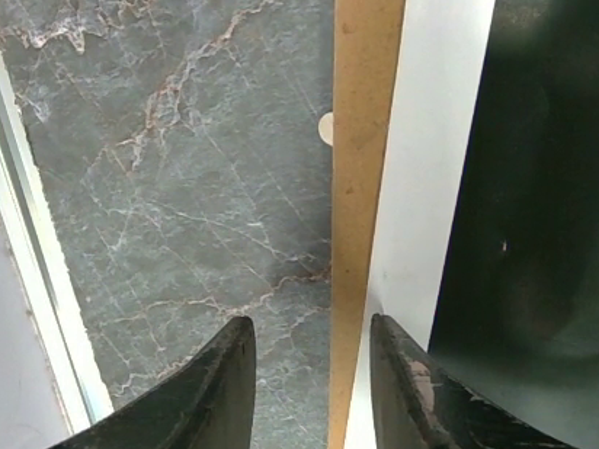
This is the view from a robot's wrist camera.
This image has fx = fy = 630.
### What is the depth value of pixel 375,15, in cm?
It's roughly 12.9 cm from the lens.

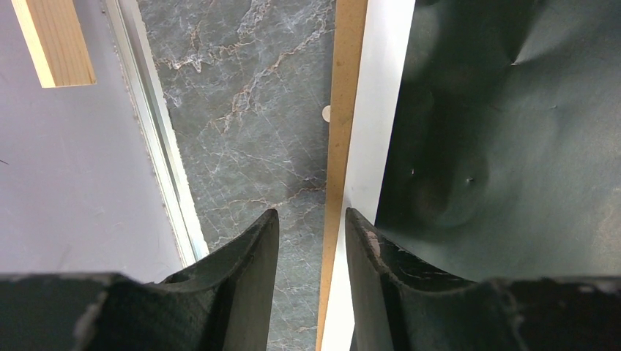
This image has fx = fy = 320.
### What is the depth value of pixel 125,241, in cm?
It's roughly 24.6 cm from the lens.

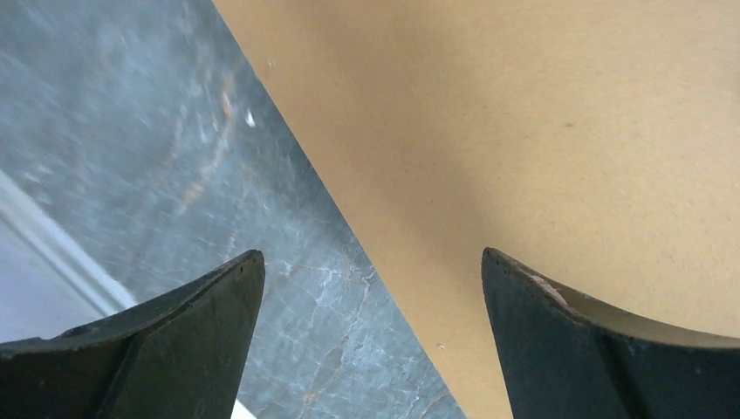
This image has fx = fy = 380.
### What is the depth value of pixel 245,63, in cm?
It's roughly 29.6 cm from the lens.

